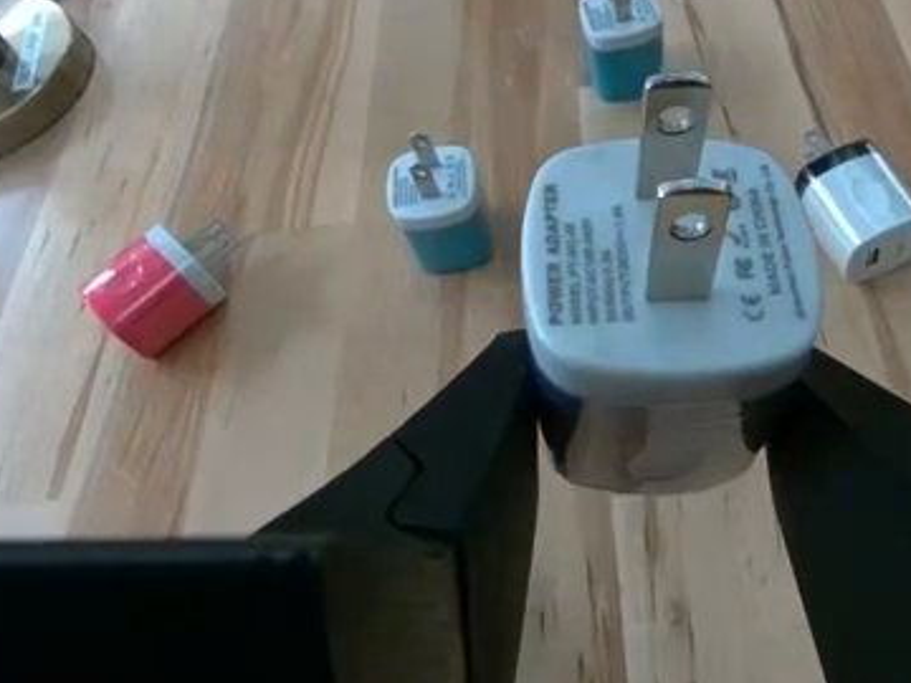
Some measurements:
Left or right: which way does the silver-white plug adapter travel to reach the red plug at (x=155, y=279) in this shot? left
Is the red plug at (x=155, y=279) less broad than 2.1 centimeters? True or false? False.
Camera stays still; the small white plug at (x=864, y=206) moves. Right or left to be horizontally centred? left
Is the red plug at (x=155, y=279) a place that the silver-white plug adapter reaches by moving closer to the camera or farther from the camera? farther
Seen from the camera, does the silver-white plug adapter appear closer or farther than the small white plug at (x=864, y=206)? closer
